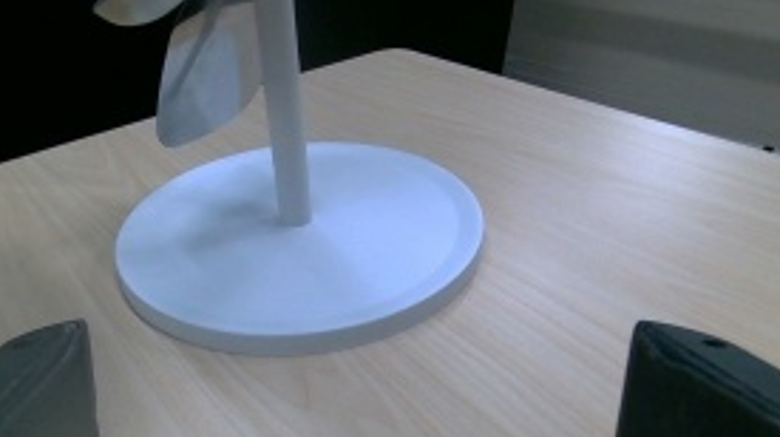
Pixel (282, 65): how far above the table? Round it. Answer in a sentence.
It's 10 cm up.
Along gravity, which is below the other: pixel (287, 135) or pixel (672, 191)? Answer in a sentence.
It's pixel (672, 191).
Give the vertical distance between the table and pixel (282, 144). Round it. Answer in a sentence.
It's 6 cm up.
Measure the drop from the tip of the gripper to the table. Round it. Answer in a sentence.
The drop is 12 cm.
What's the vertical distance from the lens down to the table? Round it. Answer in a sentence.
It's 19 cm up.
